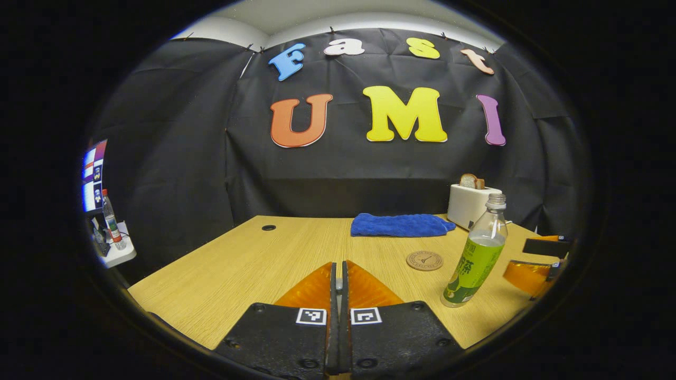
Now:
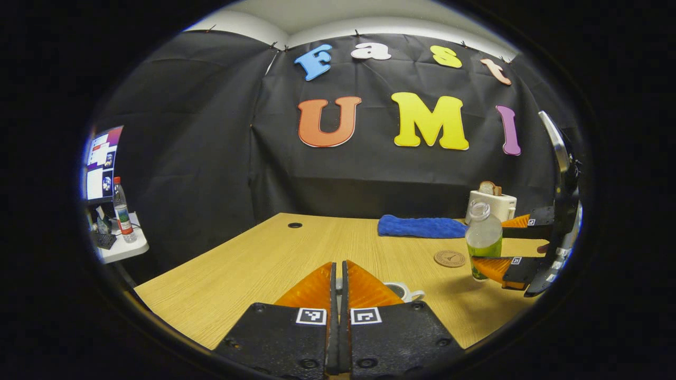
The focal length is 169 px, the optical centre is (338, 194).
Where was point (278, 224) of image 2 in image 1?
[251, 227]
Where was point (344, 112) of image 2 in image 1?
[315, 110]
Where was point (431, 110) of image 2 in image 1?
[405, 102]
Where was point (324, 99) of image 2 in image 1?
[296, 98]
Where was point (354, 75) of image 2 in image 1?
[326, 72]
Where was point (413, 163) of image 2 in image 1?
[387, 158]
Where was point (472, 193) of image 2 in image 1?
[453, 187]
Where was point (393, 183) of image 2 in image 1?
[366, 180]
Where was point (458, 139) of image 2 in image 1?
[435, 131]
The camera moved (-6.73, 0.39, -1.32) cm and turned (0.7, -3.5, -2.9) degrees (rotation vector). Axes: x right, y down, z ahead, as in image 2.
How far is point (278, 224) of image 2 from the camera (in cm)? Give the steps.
Match in image 1: (251, 227)
Lens distortion: too large to triangulate
Estimated depth ≈ 60.8 cm
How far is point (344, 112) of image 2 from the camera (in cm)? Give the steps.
Match in image 1: (315, 110)
Lens distortion: too large to triangulate
Estimated depth ≈ 69.3 cm
